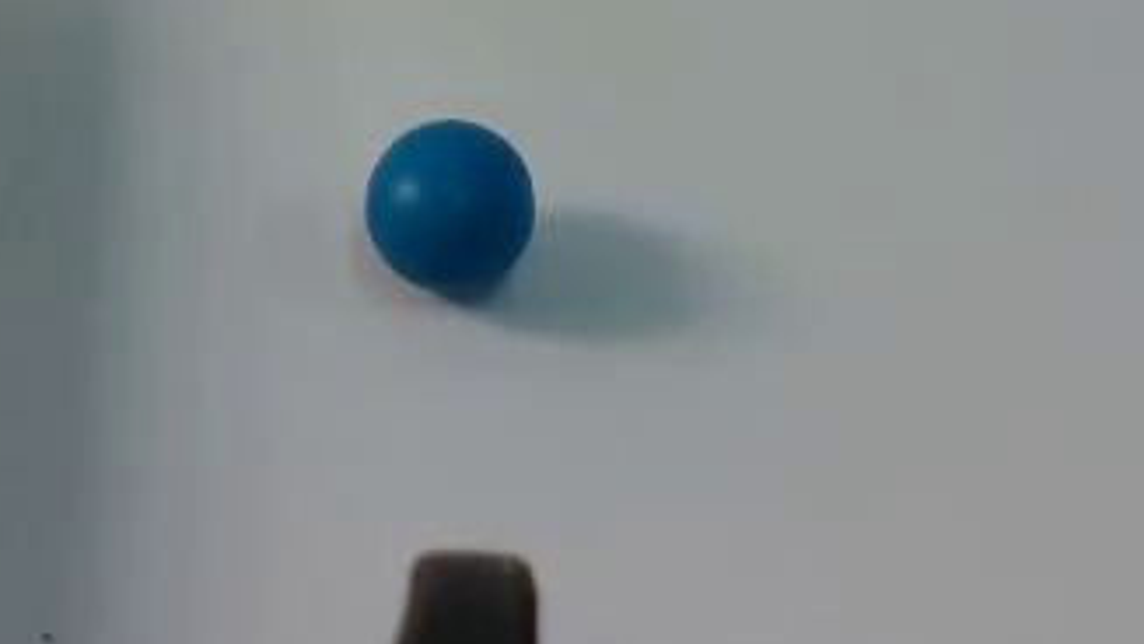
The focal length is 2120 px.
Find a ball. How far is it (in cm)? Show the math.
Location: (449, 204)
Opposite edges: (375, 164), (524, 249)
Apparent span = sqrt((524 - 375)**2 + (249 - 164)**2) = 172 px
True span ~ 4.3 cm
Depth = focal length * true span / apparent span = 2120 * 4.3 / 172 = 53.0 cm
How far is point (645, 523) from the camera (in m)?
0.50
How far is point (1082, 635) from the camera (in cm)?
48.5
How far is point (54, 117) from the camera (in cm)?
59.0
